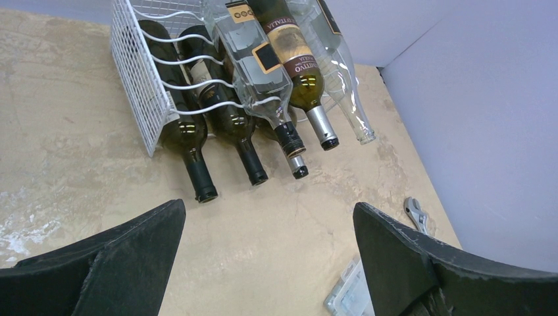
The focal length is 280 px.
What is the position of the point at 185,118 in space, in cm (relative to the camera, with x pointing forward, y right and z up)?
(40.8, -14.0, 5.8)

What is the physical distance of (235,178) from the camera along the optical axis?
0.491m

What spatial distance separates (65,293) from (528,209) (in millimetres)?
893

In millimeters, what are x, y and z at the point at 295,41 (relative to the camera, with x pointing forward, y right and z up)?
(444, 20, 184)

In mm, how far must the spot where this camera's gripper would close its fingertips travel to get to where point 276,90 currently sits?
261

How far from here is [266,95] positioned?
1.244 feet

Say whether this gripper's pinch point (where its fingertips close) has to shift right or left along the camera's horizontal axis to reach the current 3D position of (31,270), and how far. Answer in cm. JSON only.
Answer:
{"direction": "left", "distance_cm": 4.8}

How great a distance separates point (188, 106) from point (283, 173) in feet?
0.719

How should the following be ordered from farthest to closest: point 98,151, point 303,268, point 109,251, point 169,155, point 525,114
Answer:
point 525,114
point 303,268
point 169,155
point 98,151
point 109,251

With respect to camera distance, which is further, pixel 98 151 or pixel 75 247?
pixel 98 151

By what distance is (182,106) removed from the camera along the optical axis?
0.411 meters

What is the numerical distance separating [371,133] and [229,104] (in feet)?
0.815

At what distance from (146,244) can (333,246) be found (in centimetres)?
48.0

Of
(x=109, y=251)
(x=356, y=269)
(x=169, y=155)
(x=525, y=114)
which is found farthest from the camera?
(x=525, y=114)

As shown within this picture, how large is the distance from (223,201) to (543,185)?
72.8 cm

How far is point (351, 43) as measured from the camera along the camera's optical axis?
78.0cm

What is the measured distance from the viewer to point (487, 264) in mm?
70

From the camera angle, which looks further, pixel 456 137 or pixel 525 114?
pixel 456 137

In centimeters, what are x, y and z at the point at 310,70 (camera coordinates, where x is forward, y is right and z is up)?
(43.9, 4.3, 13.8)

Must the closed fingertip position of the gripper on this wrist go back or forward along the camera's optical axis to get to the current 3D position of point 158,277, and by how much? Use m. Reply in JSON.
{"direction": "back", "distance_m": 0.034}

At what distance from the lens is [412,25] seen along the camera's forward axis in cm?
79.1

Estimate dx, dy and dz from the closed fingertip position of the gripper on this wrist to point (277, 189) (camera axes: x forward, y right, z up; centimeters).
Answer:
(37.9, -0.2, -3.2)

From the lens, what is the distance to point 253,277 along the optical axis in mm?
438

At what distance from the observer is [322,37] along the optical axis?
49.5 centimetres

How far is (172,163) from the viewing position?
1.459 ft

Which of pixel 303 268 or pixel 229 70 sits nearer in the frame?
pixel 229 70

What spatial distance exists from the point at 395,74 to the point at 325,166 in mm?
523
